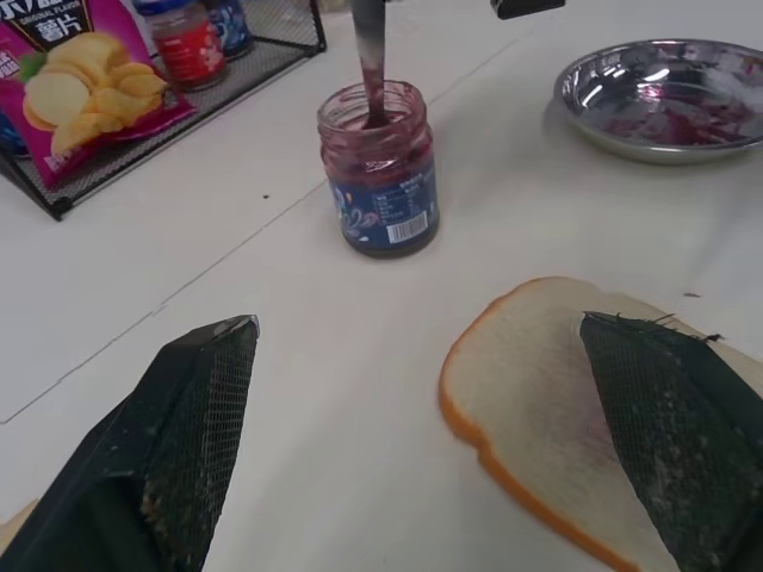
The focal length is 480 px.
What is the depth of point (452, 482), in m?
0.185
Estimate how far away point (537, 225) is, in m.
0.270
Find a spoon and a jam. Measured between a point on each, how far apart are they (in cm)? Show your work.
Spoon: pixel (371, 66), depth ≈ 20.8 cm
Jam: pixel (379, 167), depth ≈ 22.3 cm
Offset across the image ≈ 4.1 cm
Depth offset = 22.3 - 20.8 = 1.5 cm
Distance = sqrt(offset across the image^2 + depth offset^2) = sqrt(4.1^2 + 1.5^2) = 4.4 cm
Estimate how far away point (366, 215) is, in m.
0.242
